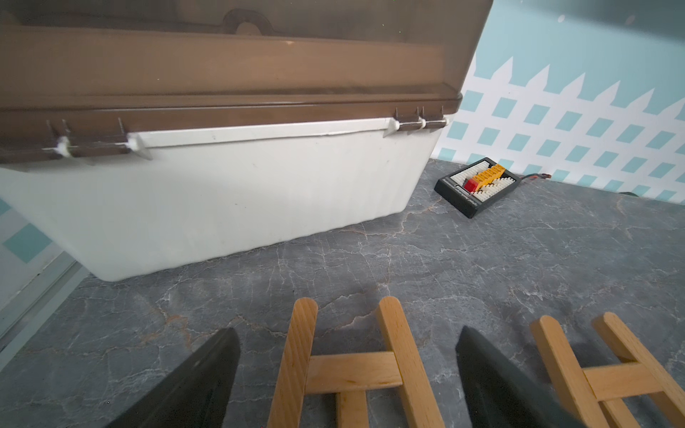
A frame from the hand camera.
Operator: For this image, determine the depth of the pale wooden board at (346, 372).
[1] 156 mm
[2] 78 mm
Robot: 1
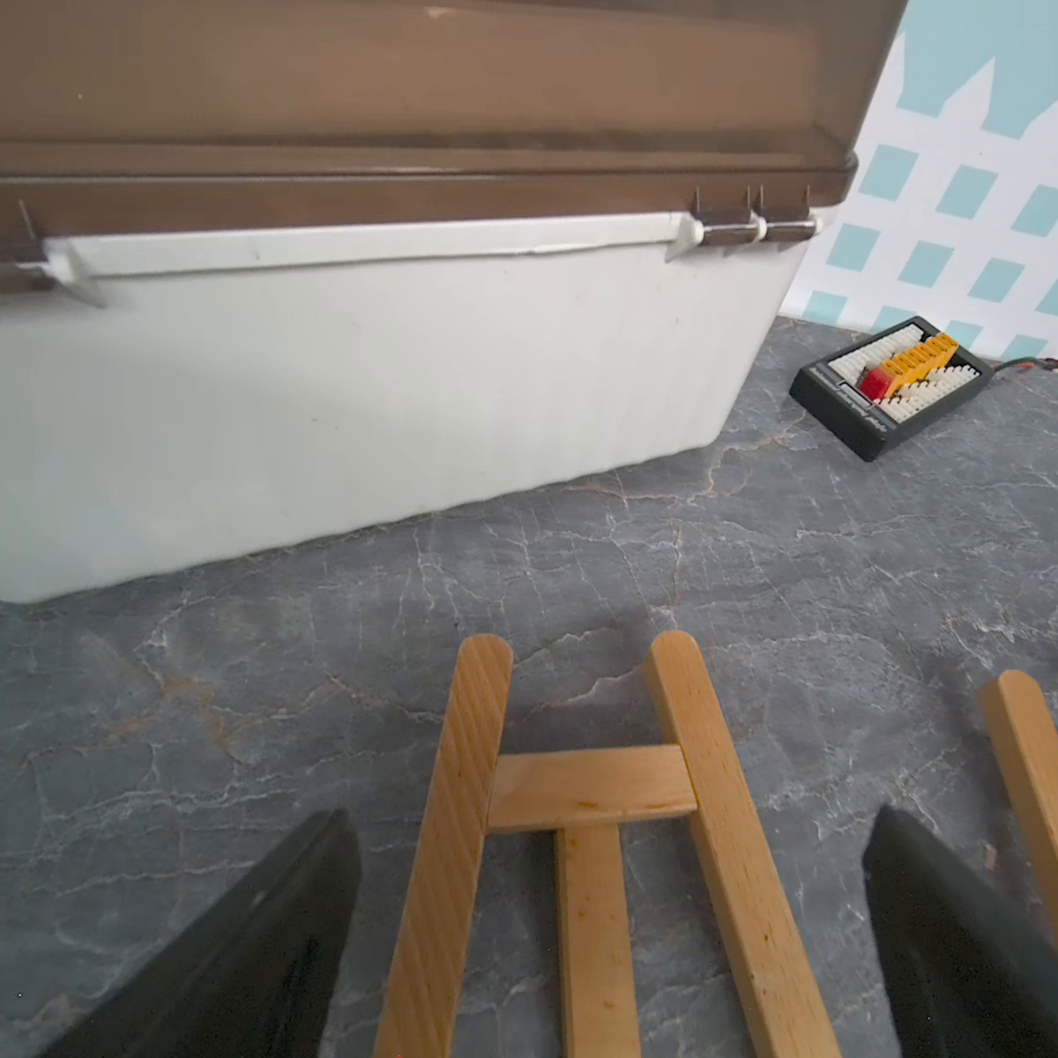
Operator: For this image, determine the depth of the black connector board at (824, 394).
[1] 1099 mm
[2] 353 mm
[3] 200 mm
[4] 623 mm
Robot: 2
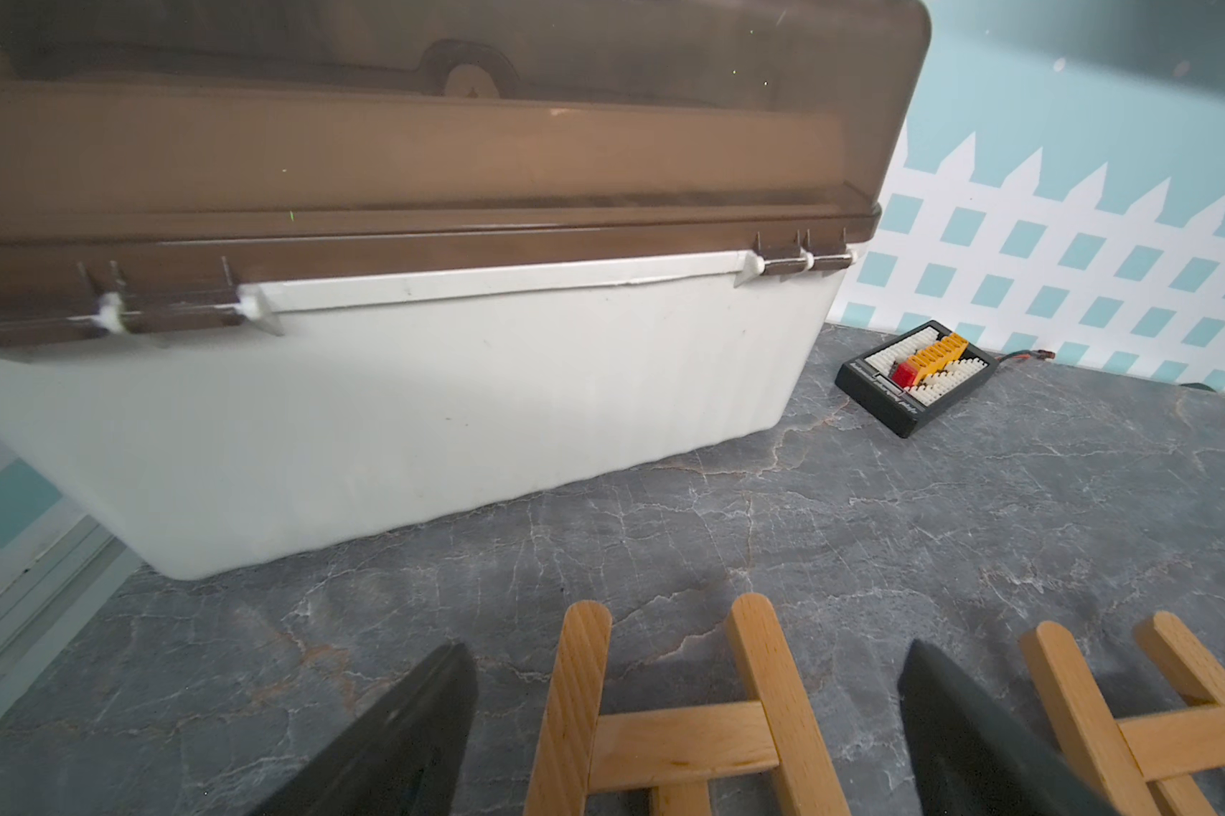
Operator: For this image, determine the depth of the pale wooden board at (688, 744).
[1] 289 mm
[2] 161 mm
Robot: 2
